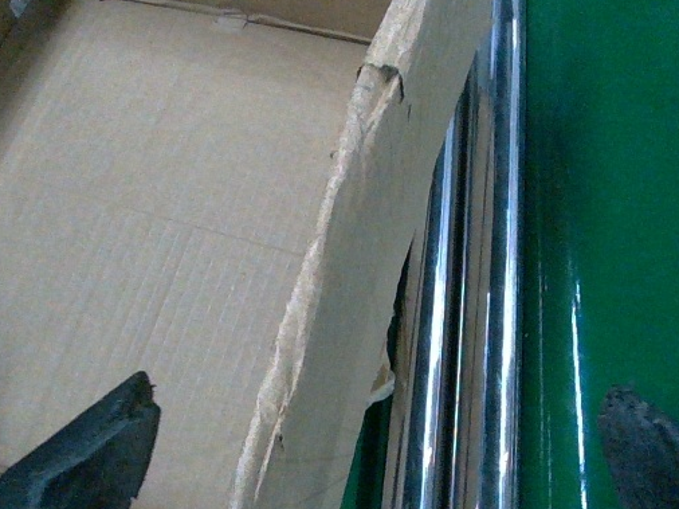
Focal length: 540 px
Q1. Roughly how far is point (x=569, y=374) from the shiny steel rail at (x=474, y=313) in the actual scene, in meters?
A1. Taking depth into account, point (x=569, y=374) and the shiny steel rail at (x=474, y=313) are 0.056m apart.

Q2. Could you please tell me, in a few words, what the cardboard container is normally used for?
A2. Storing or carrying items

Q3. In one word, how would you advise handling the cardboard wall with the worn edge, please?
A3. Gently

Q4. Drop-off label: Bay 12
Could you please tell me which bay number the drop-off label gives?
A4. The drop-off label gives bay 12.

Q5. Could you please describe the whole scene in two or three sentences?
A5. An open, empty-looking cardboard box with a rough, worn edge fills the left side of the view. Beside it run shiny metal bars, with a glossy green surface on the right. Two dark gripper fingers reach in from the lower corners.

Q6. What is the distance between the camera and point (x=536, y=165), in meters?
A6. From where the picture was taken, point (x=536, y=165) is about 0.322m away.

